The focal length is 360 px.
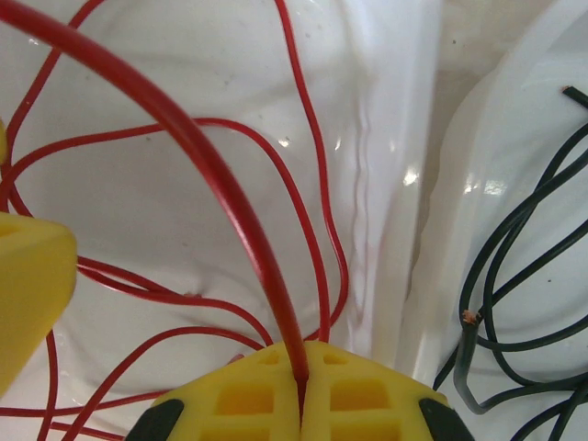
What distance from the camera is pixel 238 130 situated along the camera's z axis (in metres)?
0.145

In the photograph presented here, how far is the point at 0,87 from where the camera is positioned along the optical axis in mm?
138

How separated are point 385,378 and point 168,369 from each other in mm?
134

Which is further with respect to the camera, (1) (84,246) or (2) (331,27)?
(1) (84,246)

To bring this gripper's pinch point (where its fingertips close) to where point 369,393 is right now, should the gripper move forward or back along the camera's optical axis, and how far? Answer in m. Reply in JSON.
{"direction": "back", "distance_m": 0.022}

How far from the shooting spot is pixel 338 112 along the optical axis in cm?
13.8

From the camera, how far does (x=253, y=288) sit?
0.159 meters

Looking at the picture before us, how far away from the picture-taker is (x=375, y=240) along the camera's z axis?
5.54 inches

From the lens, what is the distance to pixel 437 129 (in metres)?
0.140

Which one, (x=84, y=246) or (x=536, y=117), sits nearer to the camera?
(x=536, y=117)

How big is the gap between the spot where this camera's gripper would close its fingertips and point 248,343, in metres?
0.075

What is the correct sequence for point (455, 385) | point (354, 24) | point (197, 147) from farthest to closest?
point (455, 385) → point (354, 24) → point (197, 147)

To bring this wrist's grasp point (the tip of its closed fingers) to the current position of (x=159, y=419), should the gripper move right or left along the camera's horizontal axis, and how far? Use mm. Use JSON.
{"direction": "left", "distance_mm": 23}

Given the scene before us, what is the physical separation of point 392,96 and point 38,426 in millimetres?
235

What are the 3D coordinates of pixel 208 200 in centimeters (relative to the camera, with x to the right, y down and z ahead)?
(-3.6, -1.0, 15.3)

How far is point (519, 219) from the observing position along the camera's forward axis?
12.9 centimetres

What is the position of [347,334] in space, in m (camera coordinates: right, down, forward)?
(0.022, 0.046, 0.150)

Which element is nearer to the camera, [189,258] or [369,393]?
[369,393]

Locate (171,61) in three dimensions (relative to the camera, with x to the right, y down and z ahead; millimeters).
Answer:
(-48, -64, 141)

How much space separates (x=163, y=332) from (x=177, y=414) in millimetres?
118

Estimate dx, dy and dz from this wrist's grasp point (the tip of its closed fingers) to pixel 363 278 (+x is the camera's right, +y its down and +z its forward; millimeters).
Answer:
(27, -13, 52)

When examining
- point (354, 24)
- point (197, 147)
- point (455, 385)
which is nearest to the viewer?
point (197, 147)

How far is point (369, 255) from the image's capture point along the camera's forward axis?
0.143 m

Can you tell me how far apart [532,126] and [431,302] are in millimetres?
89

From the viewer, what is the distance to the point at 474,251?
14.2cm

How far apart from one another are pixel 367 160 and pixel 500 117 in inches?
2.40

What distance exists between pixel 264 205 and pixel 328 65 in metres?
0.060
